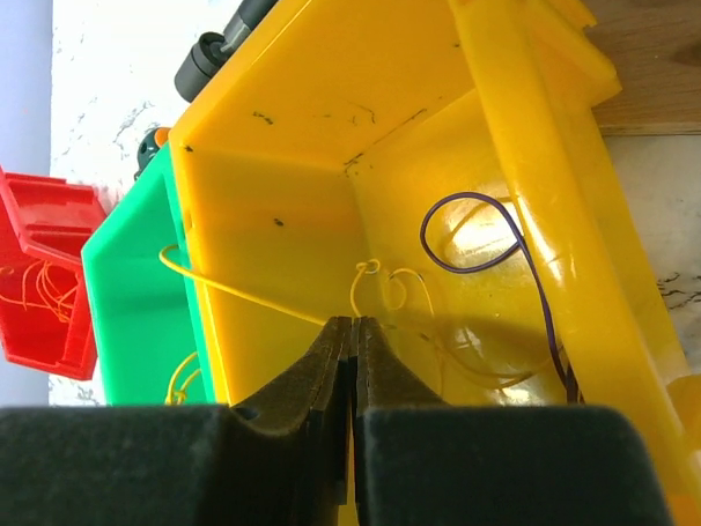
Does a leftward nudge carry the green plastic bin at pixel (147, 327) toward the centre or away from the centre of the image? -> Away from the centre.
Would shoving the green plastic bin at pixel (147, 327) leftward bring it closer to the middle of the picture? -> No.
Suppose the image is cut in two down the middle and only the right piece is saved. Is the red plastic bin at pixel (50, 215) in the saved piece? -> No.
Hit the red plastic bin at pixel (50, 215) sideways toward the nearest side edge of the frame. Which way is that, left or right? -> Left.
